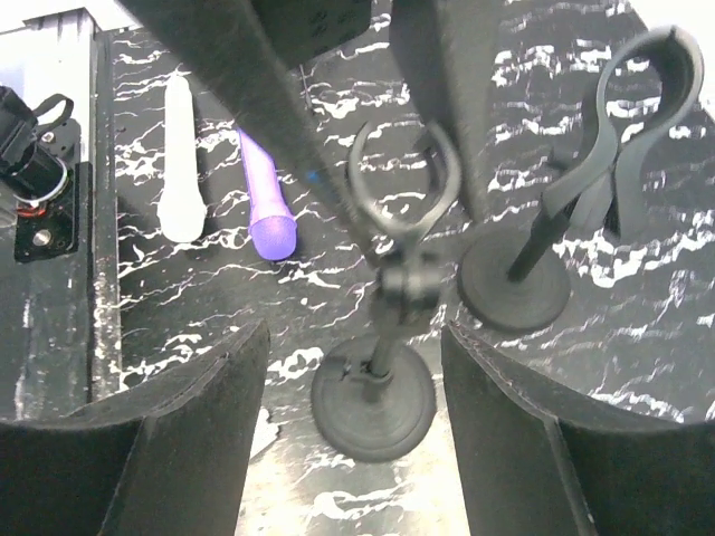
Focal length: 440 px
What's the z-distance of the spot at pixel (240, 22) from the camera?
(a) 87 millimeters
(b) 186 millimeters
a

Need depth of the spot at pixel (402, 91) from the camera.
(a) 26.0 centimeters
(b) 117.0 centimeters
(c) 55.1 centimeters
c

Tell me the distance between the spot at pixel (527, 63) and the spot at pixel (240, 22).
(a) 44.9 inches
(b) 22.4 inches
b

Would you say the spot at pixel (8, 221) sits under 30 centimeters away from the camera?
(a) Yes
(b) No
b

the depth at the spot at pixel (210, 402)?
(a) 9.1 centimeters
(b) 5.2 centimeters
a

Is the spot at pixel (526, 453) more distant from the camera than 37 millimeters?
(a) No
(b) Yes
b

